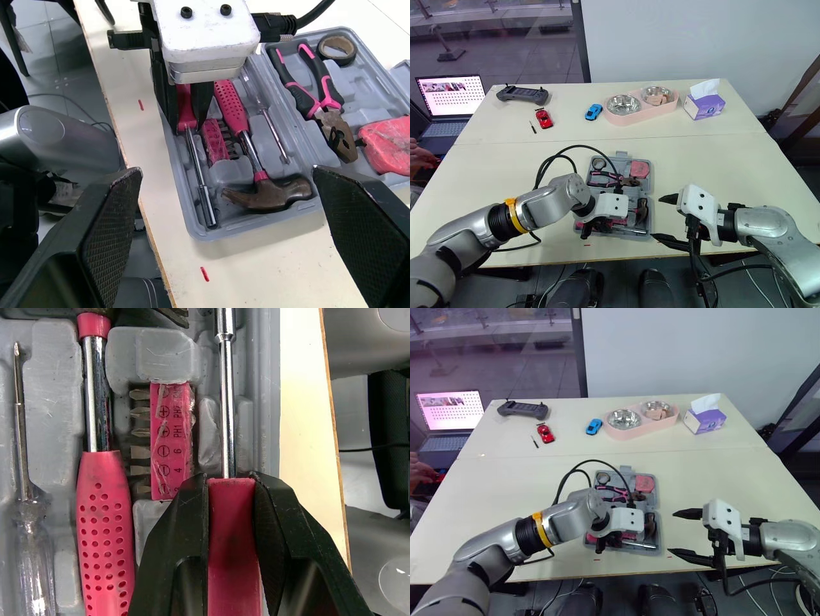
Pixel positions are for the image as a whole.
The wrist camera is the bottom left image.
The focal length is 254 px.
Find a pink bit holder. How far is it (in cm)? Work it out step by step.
Location: (171, 436)
Edges: (150, 441), (192, 441)
Size in the image = 192 - 150 = 42 px
Physical size ≈ 1.6 cm
Distance = focal length * physical size / size in the image = 254 * 1.6 / 42 = 9.7 cm
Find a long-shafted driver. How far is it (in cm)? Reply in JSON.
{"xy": [225, 404], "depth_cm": 10.2}
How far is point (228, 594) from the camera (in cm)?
8.5
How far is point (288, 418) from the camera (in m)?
0.126
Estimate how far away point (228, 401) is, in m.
0.102
